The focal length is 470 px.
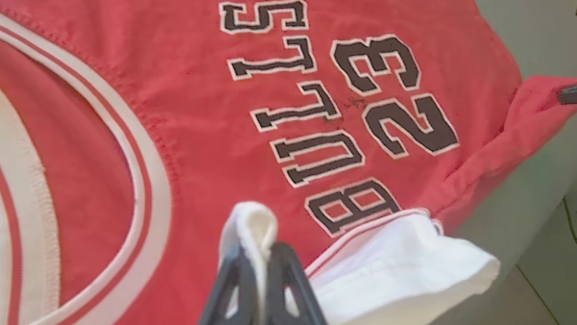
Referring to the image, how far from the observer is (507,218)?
354 mm

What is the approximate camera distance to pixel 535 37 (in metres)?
0.522

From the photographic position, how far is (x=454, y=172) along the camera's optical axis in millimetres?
300

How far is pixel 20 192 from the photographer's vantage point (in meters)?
0.173

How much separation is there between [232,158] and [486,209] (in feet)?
0.669

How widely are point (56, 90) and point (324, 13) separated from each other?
18.6cm

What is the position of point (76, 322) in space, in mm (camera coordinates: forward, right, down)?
(155, -75, 56)

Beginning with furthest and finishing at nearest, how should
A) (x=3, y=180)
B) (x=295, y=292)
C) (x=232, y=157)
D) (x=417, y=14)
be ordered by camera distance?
(x=417, y=14) > (x=232, y=157) > (x=3, y=180) > (x=295, y=292)

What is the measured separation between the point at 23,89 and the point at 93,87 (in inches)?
1.13

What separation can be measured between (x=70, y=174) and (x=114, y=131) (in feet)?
0.091

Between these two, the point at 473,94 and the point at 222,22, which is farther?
the point at 473,94

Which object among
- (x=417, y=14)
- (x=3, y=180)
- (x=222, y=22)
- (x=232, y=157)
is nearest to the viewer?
(x=3, y=180)

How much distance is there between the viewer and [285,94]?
0.272 m

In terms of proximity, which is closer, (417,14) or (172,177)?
(172,177)

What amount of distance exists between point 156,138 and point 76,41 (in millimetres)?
58

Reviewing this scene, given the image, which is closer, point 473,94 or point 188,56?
point 188,56

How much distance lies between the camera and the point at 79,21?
0.220 metres

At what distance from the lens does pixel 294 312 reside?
8.7 centimetres

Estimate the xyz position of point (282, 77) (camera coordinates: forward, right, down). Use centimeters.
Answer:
(27.7, -0.4, -4.8)

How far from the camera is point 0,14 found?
0.199 metres

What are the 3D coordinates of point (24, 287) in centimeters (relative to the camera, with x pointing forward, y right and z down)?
(16.0, -9.6, 4.5)

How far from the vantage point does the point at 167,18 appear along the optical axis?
25.2 cm
